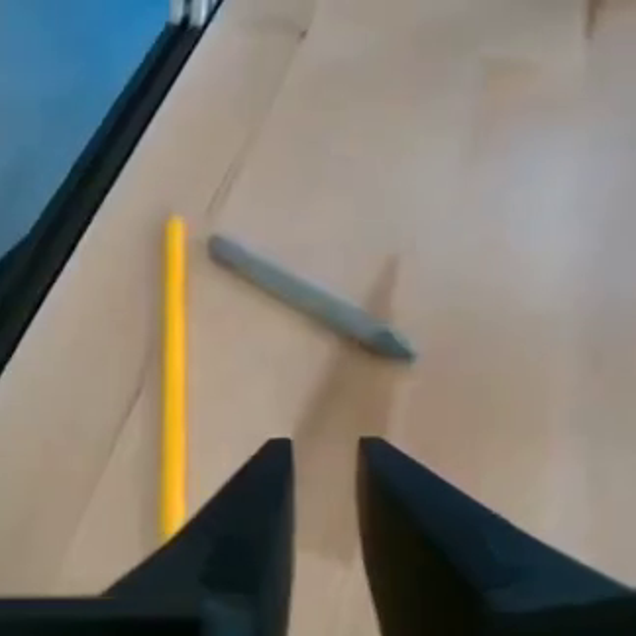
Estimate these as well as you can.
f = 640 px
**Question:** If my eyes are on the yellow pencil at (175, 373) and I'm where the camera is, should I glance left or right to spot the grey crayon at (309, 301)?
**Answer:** right

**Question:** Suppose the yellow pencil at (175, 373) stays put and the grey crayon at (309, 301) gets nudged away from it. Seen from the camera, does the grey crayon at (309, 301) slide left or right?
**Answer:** right

